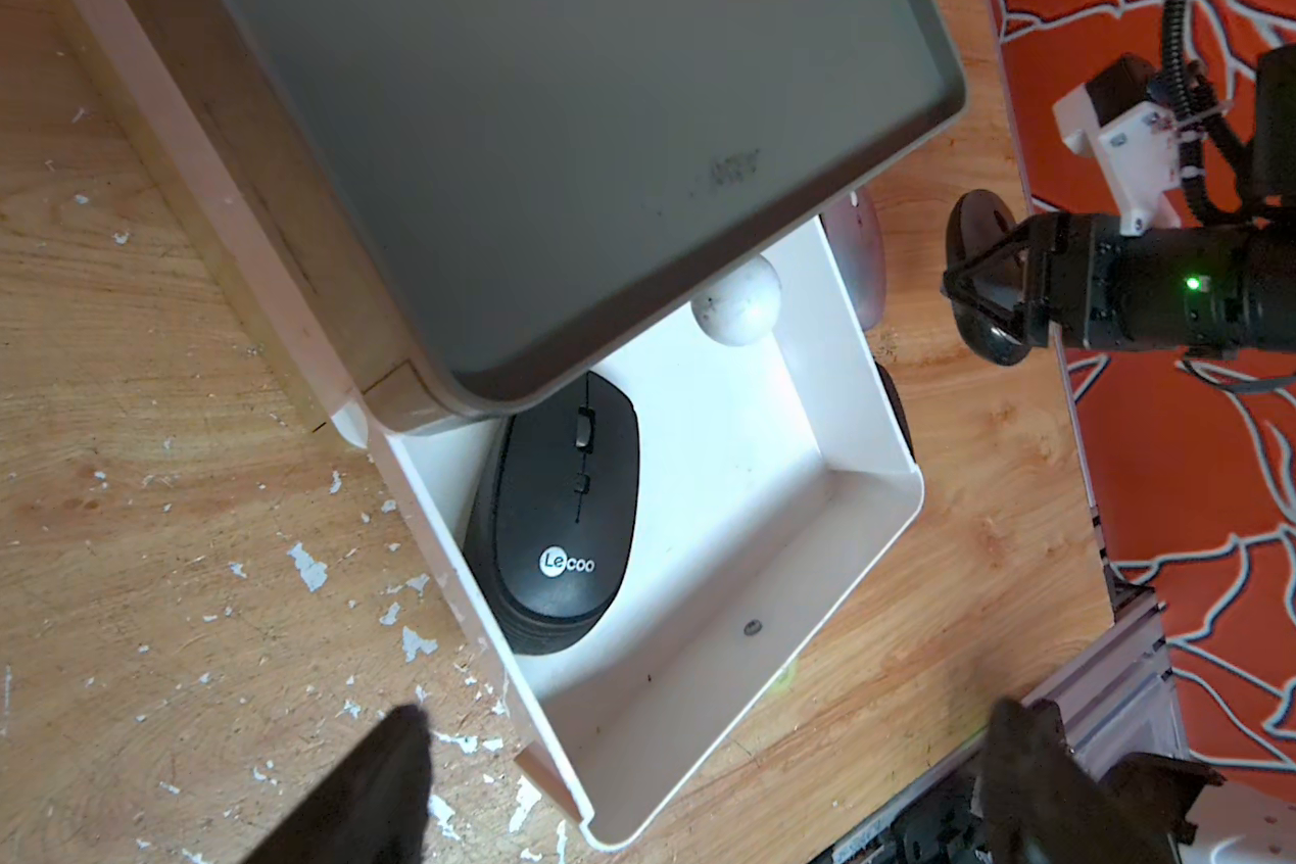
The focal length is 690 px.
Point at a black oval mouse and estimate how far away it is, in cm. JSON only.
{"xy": [547, 540], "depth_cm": 24.2}
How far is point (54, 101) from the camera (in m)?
0.263
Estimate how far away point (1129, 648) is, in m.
0.658
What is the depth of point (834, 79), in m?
0.204
